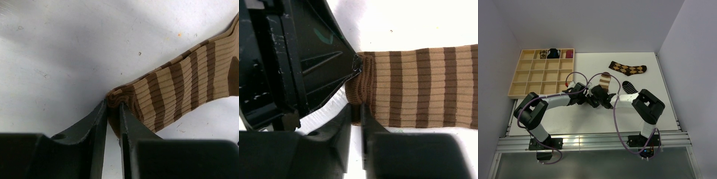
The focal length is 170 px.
Please report the distance between the lens and the striped sock at <178, 83>. From the lens, the striped sock at <178, 83> is about 17.3 centimetres away.
What is the depth value of the spot at <134, 87>? The z-distance from the camera to the spot at <134, 87> is 15.3 centimetres.
I need the actual distance from the striped sock at <178, 83> to the spot at <116, 88>, not the on-screen one. A string stretched from the striped sock at <178, 83> to the spot at <116, 88> would measure 6.6 centimetres.
Length of the straight line joining the spot at <94, 170> and the spot at <169, 21>? Straight-line distance, the spot at <94, 170> to the spot at <169, 21>: 12.6 centimetres.
Depth order question: does the spot at <116, 88> come after the spot at <94, 170> going away from the camera? Answer yes or no. yes
Distance of the spot at <122, 77> from the lens? Relative to the camera, the spot at <122, 77> sits at a depth of 14.9 centimetres.
Q: distance between the spot at <135, 20> and the spot at <173, 17>? In the real scene, the spot at <135, 20> and the spot at <173, 17> are separated by 3.7 centimetres, point to point.
Straight-line distance, the spot at <134, 87> to the spot at <122, 77>? The distance of the spot at <134, 87> from the spot at <122, 77> is about 1.5 centimetres.
